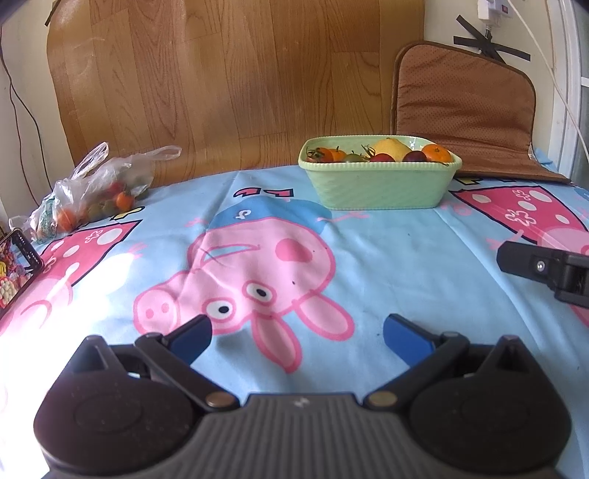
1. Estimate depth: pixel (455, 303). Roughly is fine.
6 inches.
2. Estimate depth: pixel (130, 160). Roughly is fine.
14 inches.
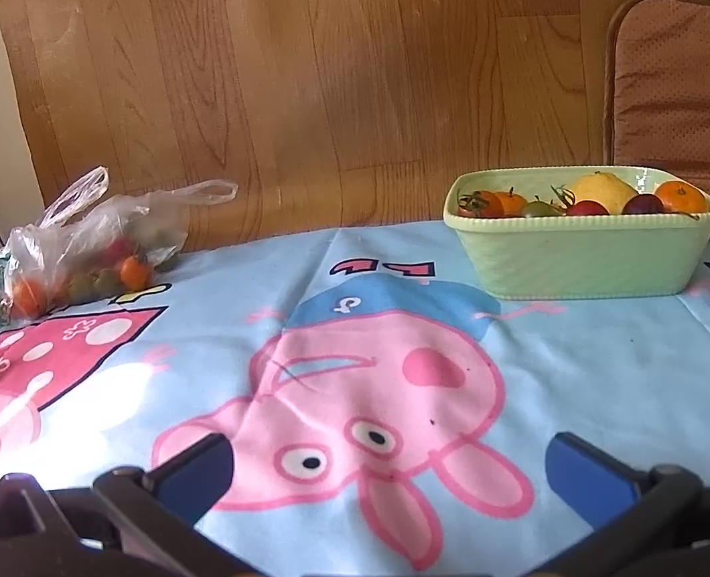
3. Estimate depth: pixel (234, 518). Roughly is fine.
6 inches.
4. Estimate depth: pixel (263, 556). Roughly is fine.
6 inches.
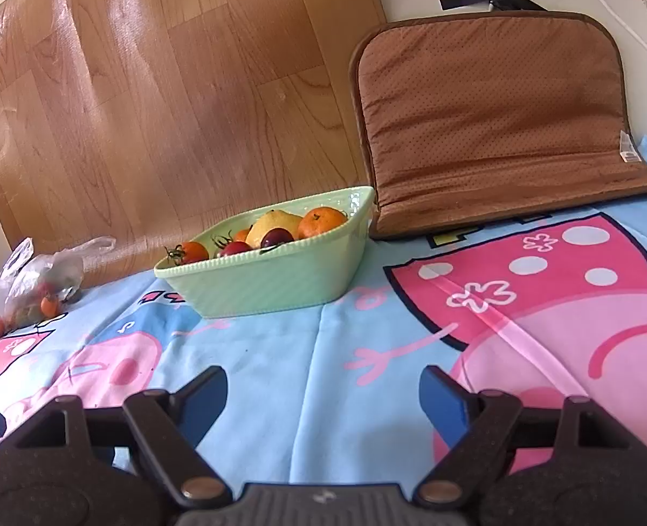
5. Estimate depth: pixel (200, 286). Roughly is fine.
12 inches.
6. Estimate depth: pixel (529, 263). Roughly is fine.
10 inches.
